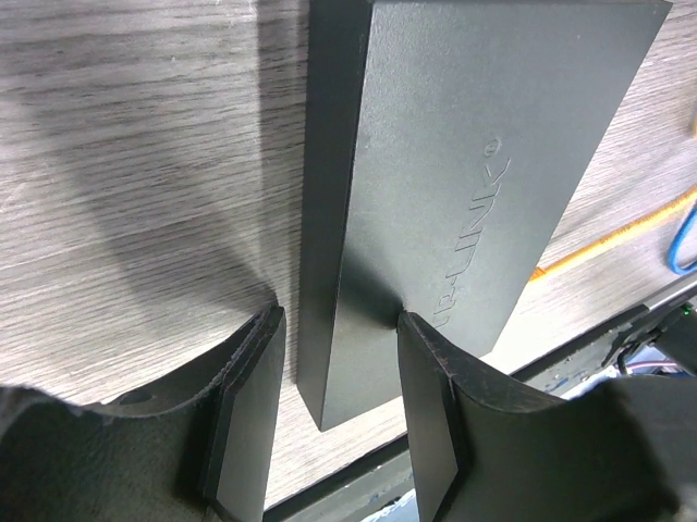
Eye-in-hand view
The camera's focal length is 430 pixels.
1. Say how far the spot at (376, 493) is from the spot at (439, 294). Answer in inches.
11.2
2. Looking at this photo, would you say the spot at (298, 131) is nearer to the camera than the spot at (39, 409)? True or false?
false
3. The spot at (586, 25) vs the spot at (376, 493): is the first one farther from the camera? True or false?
false
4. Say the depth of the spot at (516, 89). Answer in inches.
4.2
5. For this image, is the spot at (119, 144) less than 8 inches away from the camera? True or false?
true
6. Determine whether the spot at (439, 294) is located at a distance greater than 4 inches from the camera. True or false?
true
